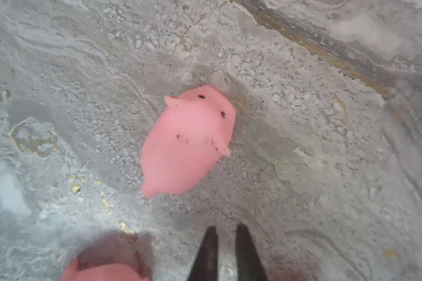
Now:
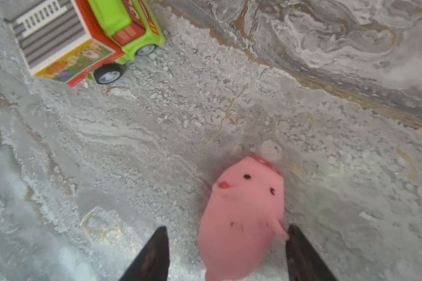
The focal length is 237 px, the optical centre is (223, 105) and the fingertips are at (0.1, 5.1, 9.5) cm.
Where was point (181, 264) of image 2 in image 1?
[116, 183]
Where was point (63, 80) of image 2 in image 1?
out of view
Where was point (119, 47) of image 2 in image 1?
out of view
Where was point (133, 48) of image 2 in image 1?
out of view
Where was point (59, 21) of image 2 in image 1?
out of view
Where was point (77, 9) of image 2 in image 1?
out of view
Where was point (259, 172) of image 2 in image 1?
[213, 95]
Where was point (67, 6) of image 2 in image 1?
out of view
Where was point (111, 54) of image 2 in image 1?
out of view
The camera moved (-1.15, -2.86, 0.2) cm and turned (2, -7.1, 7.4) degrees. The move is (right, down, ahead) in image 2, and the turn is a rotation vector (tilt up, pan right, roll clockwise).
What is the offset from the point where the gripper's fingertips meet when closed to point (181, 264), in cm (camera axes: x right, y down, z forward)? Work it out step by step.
In image 1: (116, 183)
Lens distortion: small, but non-square pixels can throw off triangulation
Depth ~ 11.9 cm
Right of the camera ~ -2.1 cm
Down from the camera ~ 7.4 cm
From the fingertips = (right, down, depth) - fingertips = (-2.1, 7.4, 11.9) - (0.1, 5.1, 9.5) = (-2.2, 2.3, 2.4) cm
Between the fingers? no
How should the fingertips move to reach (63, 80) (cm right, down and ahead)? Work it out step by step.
In image 1: out of view, so can't triangulate
Depth ~ 10.6 cm
Right of the camera = (x - centre x) * depth / focal length = (63 - 223) * 10.6 / 237 = -7.2 cm
Down from the camera = (y - centre y) * depth / focal length = (80 - 105) * 10.6 / 237 = -1.1 cm
From the fingertips = (right, down, depth) - fingertips = (-7.2, -1.1, 10.6) - (0.1, 5.1, 9.5) = (-7.3, -6.2, 1.1) cm
Between the fingers? no
